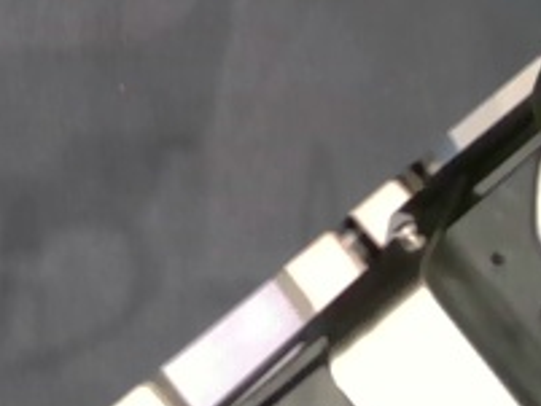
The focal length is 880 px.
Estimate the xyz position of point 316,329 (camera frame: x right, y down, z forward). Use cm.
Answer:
(1.7, 5.0, 36.9)

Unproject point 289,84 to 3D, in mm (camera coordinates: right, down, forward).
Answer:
(5, -35, 261)

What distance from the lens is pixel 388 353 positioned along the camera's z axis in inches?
14.38

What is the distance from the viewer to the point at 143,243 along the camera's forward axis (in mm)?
258

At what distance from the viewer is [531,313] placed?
408mm

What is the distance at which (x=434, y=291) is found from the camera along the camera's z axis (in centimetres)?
37.1

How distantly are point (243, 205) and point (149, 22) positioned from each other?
0.066 meters

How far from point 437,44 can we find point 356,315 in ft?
0.429

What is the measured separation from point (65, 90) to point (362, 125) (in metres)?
0.096

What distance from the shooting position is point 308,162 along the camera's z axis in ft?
0.899

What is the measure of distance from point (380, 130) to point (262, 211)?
0.046 metres

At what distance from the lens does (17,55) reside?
21.9 centimetres

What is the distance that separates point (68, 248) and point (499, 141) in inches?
8.57

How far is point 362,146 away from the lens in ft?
0.923

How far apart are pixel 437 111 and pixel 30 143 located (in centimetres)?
13.2

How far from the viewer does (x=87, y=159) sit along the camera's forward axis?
9.43 inches

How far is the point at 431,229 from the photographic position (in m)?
0.390

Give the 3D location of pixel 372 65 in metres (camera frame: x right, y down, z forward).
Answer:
(0.030, -0.042, 0.272)
